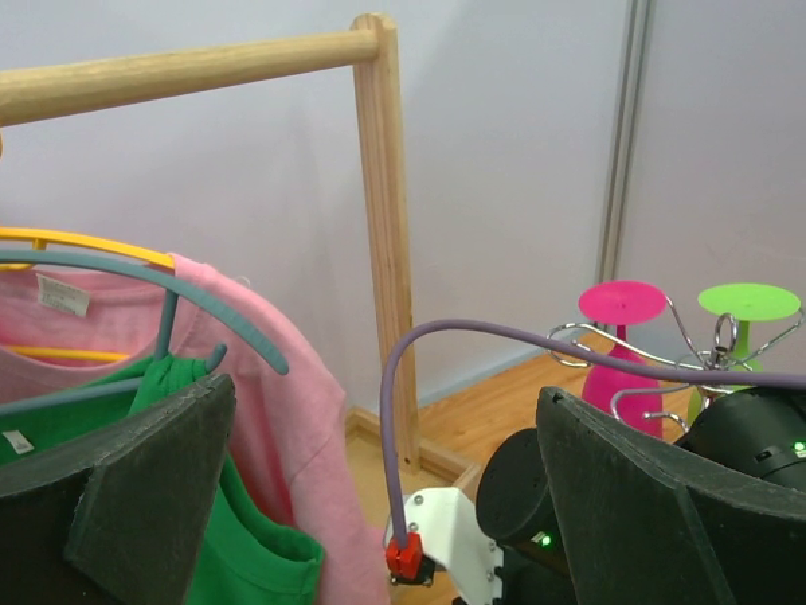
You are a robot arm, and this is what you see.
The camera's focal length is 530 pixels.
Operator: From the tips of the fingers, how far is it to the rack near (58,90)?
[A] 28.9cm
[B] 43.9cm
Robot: A
